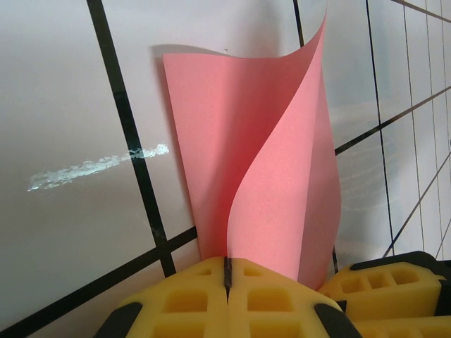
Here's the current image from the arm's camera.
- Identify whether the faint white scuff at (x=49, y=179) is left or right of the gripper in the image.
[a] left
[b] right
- [a] left
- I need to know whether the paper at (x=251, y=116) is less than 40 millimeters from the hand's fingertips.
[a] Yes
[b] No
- [b] No
